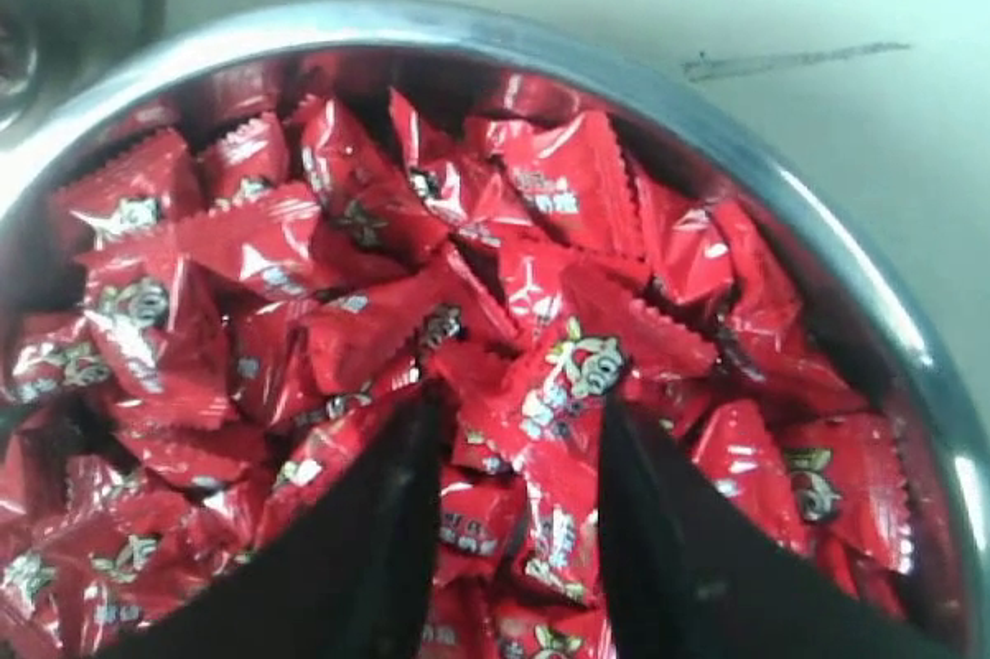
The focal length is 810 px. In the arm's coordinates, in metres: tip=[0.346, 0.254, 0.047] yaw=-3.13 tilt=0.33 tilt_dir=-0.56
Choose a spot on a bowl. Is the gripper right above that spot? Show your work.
Bowl: pixel (463, 58)
Spot straight below the gripper: (563, 391)
Error right in the picture ~ -0.019 m
Error up in the picture ~ 0.059 m
Picture right, in the arm's axes = (cos(yaw), sin(yaw)) = (cos(-3.13), sin(-3.13)) = (-1.000, -0.012)
Picture up, in the arm's axes = (-sin(yaw), cos(yaw)) = (0.012, -1.000)
Move = error right * picture right + error up * picture up = -0.019 * (-1.000, -0.012) + 0.059 * (0.012, -1.000) = (0.020, -0.059) m
New position = tip + move = (0.346, 0.254) + (0.020, -0.059) = (0.366, 0.195) m
Distance to move = sqrt(0.020**2 + (-0.059)**2) = 0.062 m
Lined up (within 0.02 m)? 0.062 >= 0.02, so no
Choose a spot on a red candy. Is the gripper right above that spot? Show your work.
Red candy: pixel (844, 465)
Spot straight below the gripper: (563, 391)
Error right in the picture ~ 0.050 m
Error up in the picture ~ -0.013 m
Picture right, in the arm's axes = (cos(yaw), sin(yaw)) = (cos(-3.13), sin(-3.13)) = (-1.000, -0.012)
Picture up, in the arm's axes = (-sin(yaw), cos(yaw)) = (0.012, -1.000)
Move = error right * picture right + error up * picture up = 0.050 * (-1.000, -0.012) + (-0.013) * (0.012, -1.000) = (-0.050, 0.012) m
New position = tip + move = (0.346, 0.254) + (-0.050, 0.012) = (0.296, 0.266) m
Distance to move = sqrt((-0.050)**2 + 0.012**2) = 0.051 m
Lined up (within 0.02 m)? 0.051 >= 0.02, so no
